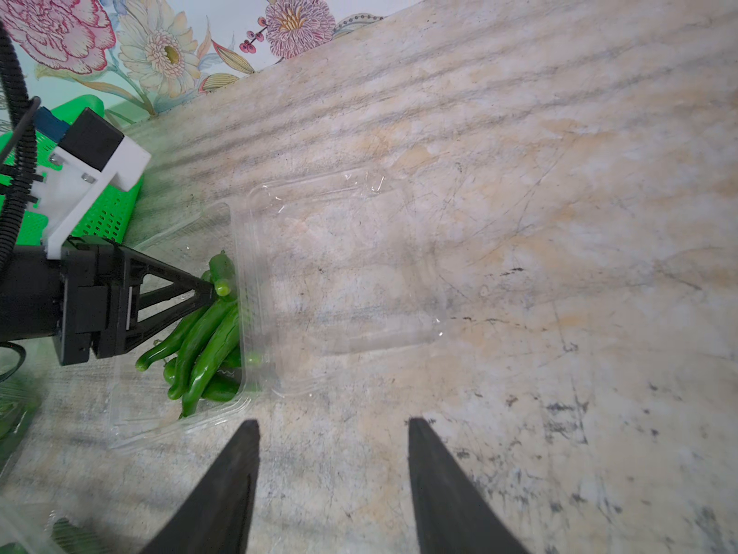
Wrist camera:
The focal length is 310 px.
On the screen, to get to the green basket at pixel column 104, row 222, which vertical direction does the small green pepper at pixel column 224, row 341 need to take?
Up.
In image terms, is the needed movement of the green basket at pixel column 104, row 222 to the left or to the right to align it with the gripper?
Right.
Which direction, right or left, would a robot push the green basket at pixel column 104, row 222 to get it to the small green pepper?
Right.
